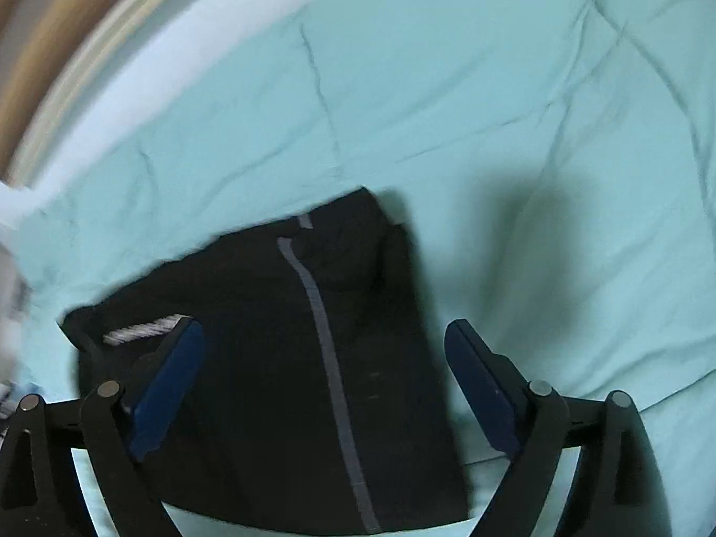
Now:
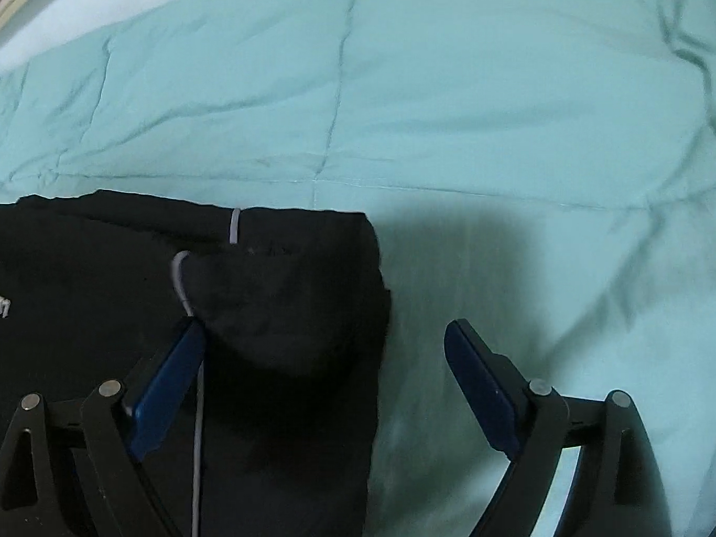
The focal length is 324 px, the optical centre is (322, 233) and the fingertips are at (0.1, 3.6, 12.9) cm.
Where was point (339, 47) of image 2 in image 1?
[317, 92]
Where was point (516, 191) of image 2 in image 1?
[466, 132]
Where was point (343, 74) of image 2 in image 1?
[327, 109]
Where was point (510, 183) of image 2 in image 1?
[461, 128]
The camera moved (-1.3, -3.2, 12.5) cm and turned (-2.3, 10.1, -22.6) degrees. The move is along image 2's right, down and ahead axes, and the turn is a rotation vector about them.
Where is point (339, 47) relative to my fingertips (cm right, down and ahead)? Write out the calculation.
Match in image 1: (317, 92)
Lens distortion: too large to triangulate
Estimated depth: about 26.8 cm
Right of the camera: about 1.7 cm
Down from the camera: about -17.5 cm
From the fingertips = (right, down, depth) - fingertips = (1.7, -17.5, 26.8) - (0.1, 3.6, 12.9) = (1.6, -21.1, 13.9) cm
Between the fingers? no
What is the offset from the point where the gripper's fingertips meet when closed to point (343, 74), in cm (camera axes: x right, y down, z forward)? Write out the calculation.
Match in image 1: (327, 109)
Lens distortion: too large to triangulate
Estimated depth: about 26.4 cm
Right of the camera: about 1.9 cm
Down from the camera: about -14.2 cm
From the fingertips = (right, down, depth) - fingertips = (1.9, -14.2, 26.4) - (0.1, 3.6, 12.9) = (1.8, -17.8, 13.5) cm
Between the fingers? no
